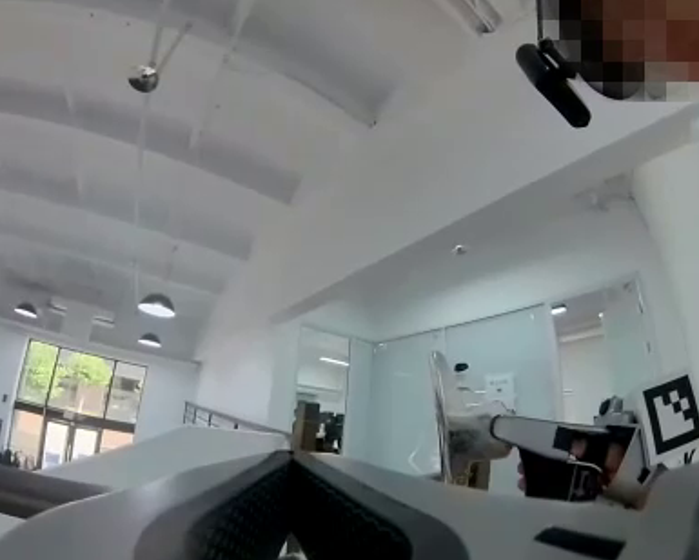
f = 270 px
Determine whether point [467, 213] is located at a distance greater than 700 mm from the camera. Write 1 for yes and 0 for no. 1
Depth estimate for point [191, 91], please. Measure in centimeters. I'd say 212.3 cm.
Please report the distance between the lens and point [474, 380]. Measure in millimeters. About 3038 mm from the camera.
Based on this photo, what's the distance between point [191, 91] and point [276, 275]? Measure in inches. I'd say 85.2 in.
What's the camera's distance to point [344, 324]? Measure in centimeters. Estimated at 428.8 cm.
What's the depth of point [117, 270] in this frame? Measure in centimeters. About 408.5 cm from the camera.
